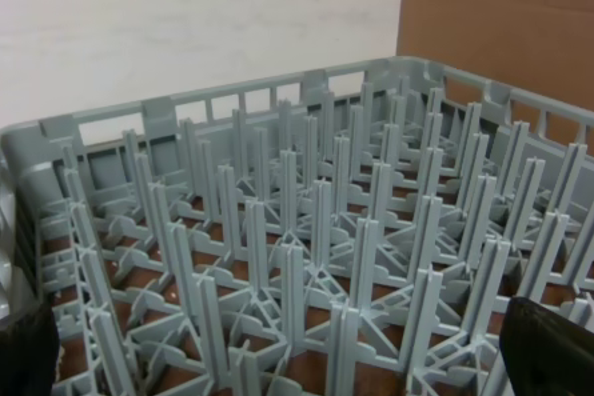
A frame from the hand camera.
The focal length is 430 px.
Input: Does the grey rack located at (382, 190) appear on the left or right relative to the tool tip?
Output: right
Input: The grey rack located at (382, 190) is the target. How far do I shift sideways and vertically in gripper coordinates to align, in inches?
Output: right by 3.1 / down by 3.2
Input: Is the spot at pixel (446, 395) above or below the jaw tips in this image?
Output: below
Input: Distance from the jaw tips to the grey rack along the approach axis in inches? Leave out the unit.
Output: 9.6
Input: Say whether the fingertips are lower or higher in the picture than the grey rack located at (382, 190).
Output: lower
